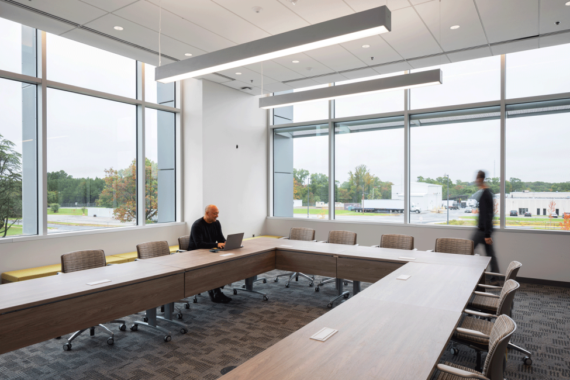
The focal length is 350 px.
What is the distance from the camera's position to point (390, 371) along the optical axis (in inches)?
63.4

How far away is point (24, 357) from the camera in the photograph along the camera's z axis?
3236 millimetres

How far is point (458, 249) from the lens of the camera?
4828 mm

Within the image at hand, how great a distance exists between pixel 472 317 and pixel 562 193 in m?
4.35

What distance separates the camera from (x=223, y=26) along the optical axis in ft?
15.3

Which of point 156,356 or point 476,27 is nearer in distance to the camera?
point 156,356

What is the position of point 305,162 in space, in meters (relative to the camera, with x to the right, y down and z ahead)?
(0.51, -0.70, 8.69)

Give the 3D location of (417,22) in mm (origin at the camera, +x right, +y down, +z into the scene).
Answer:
(1726, -2187, 4527)

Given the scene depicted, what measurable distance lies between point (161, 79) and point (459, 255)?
13.9 ft

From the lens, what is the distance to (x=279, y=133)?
8.97 metres

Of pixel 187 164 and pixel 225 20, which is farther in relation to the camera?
pixel 187 164

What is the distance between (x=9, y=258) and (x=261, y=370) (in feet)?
16.1

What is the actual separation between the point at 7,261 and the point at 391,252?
5278 mm

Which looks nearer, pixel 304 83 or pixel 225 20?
pixel 225 20

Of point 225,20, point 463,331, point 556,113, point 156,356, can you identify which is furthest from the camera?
point 556,113

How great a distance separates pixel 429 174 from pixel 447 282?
4.35 meters

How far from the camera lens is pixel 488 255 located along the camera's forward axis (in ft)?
17.1

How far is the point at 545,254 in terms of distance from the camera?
5805mm

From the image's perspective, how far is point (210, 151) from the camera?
721 cm

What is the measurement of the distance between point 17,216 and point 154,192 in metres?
2.31

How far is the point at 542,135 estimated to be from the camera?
6.04m

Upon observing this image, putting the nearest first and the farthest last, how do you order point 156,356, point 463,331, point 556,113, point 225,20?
point 463,331 → point 156,356 → point 225,20 → point 556,113

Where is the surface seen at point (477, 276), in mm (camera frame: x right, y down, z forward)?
(1855, 835, 3334)
